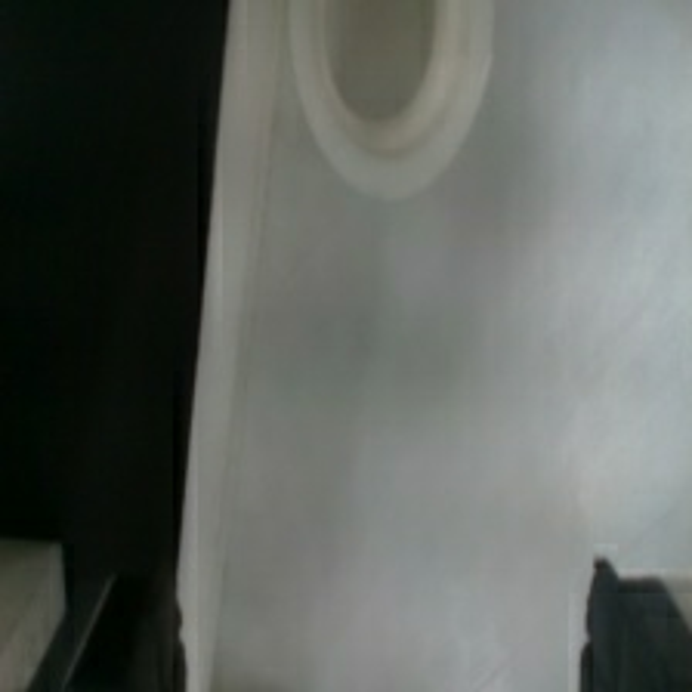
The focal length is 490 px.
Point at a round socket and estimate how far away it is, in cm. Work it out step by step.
Pixel: (387, 78)
Endpoints: (301, 98), (480, 98)
Apparent size = 480 - 301 = 179 px
Real size: about 4.0 cm
Depth = focal length * real size / apparent size = 490 * 4.0 / 179 = 10.9 cm
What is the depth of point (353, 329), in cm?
11.6
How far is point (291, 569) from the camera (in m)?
0.126
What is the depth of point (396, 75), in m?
0.107
